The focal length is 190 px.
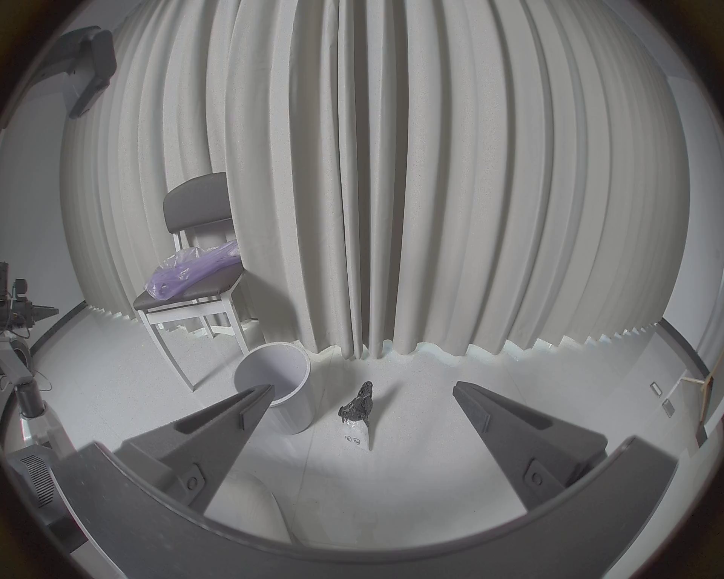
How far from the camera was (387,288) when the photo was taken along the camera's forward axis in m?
0.692

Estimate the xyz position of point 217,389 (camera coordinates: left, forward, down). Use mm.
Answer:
(596, 640, 408)

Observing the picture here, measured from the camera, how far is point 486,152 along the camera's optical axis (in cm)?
45.0

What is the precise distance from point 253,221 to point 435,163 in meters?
0.626

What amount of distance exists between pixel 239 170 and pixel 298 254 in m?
0.355

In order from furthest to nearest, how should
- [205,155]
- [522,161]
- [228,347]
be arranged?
[228,347] → [205,155] → [522,161]

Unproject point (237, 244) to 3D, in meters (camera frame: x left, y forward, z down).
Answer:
(0.481, 0.671, -0.181)

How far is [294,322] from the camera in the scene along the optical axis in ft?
2.795

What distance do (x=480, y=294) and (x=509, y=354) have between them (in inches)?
17.92

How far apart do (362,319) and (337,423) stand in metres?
0.395

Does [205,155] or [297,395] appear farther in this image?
[205,155]

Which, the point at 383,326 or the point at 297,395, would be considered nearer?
the point at 297,395

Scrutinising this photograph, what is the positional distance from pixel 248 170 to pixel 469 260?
81.1cm

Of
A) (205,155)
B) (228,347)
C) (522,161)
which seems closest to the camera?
(522,161)

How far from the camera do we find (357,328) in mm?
724

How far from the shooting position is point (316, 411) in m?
0.606

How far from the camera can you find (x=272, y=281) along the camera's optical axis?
0.735 metres

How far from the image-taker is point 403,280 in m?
0.694

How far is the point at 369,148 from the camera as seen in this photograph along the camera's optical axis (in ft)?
1.603

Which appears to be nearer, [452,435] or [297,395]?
[297,395]

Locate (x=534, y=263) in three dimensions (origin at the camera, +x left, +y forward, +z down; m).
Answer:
(-0.664, 0.589, -0.106)

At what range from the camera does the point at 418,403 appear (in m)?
0.630

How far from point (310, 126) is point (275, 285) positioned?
58.8cm
